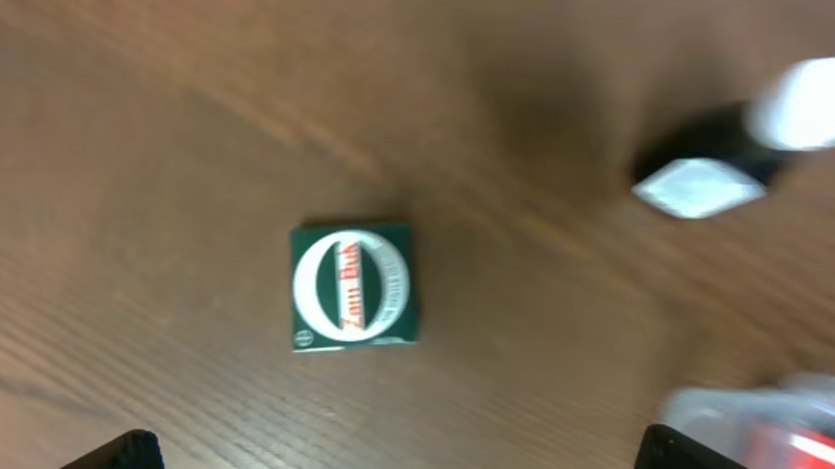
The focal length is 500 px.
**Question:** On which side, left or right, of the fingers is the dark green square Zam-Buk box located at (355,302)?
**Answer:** Left.

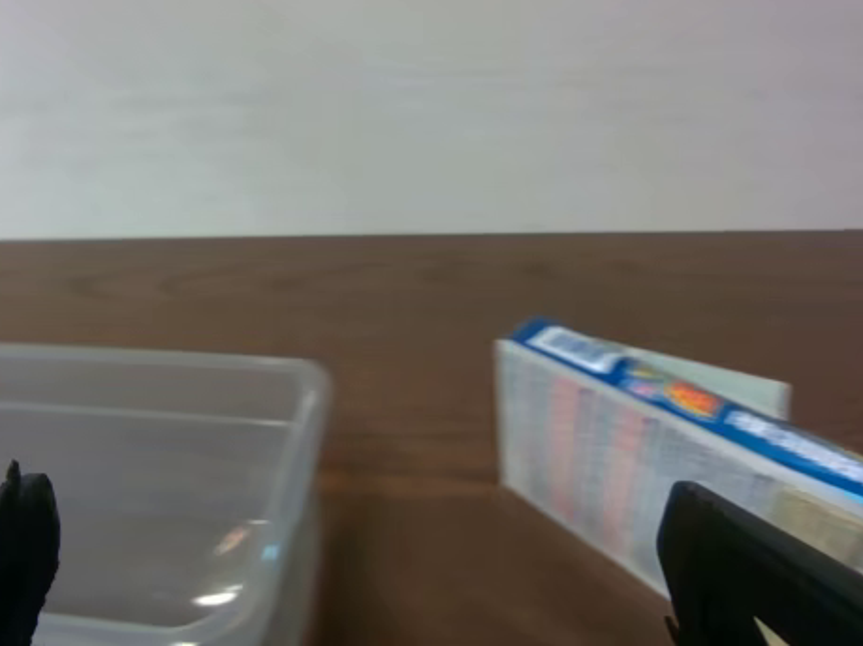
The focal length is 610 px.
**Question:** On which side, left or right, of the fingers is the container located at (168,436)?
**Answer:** Left.

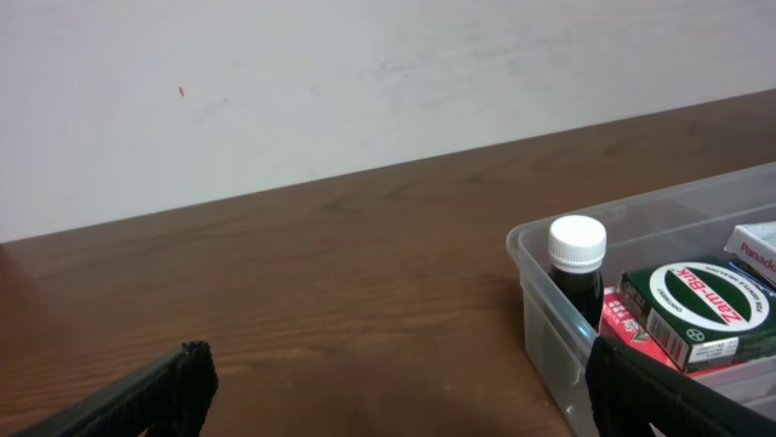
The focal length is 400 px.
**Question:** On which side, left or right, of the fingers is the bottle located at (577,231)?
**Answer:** Right.

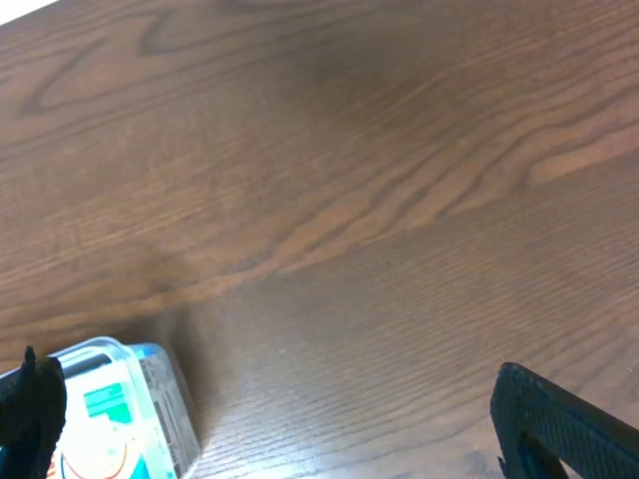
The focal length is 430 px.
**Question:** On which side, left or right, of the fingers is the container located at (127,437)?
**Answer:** Left.

